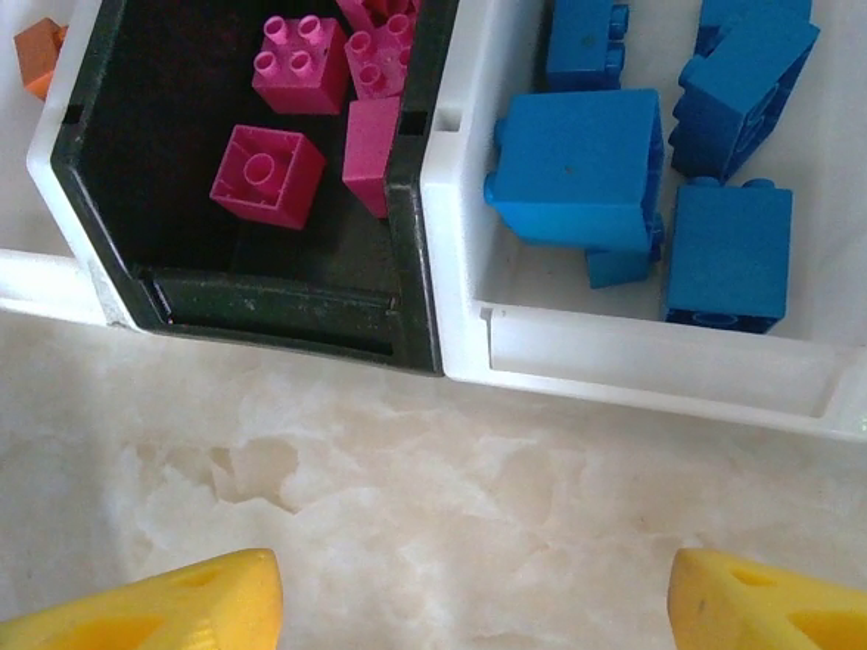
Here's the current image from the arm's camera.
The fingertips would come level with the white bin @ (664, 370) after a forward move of 7.2 cm.
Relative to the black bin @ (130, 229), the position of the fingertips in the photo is lower.
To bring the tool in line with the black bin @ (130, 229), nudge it left.
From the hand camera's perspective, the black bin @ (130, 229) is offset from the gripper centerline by 2.8 cm up.
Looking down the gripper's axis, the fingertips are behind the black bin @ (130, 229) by 12.5 cm.
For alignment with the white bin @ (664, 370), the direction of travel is right.
